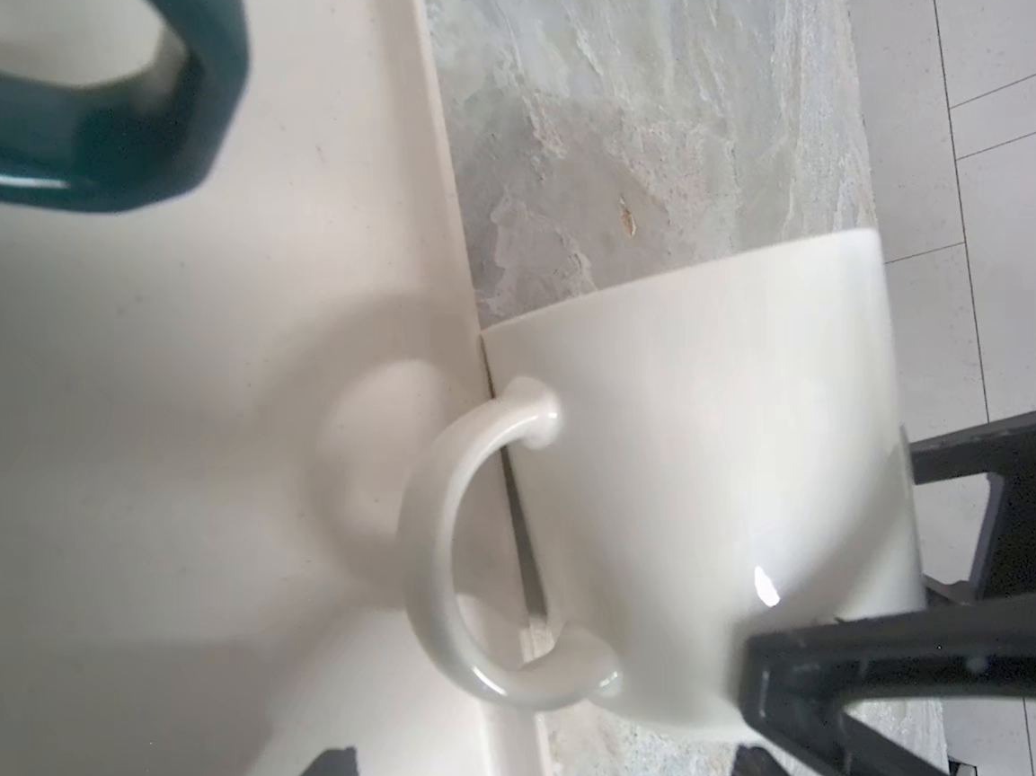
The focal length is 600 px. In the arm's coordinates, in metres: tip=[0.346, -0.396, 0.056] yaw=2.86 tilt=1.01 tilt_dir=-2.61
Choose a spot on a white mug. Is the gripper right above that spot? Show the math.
White mug: pixel (696, 395)
Spot straight below the gripper: (406, 720)
Offset right in the picture: about 0.021 m
Offset up in the picture: about 0.057 m
Picture right, in the arm's axes = (cos(yaw), sin(yaw)) = (cos(2.86), sin(2.86)) = (-0.961, 0.278)
Picture up, in the arm's axes = (-sin(yaw), cos(yaw)) = (-0.278, -0.961)
Move = offset right * picture right + offset up * picture up = 0.021 * (-0.961, 0.278) + 0.057 * (-0.278, -0.961) = (-0.036, -0.049) m
Target = tip + move = (0.346, -0.396) + (-0.036, -0.049) = (0.310, -0.445) m
Length of the move = sqrt((-0.036)^2 + (-0.049)^2) = 0.061 m
Lined up (within 0.02 m)? 0.061 >= 0.02, so no
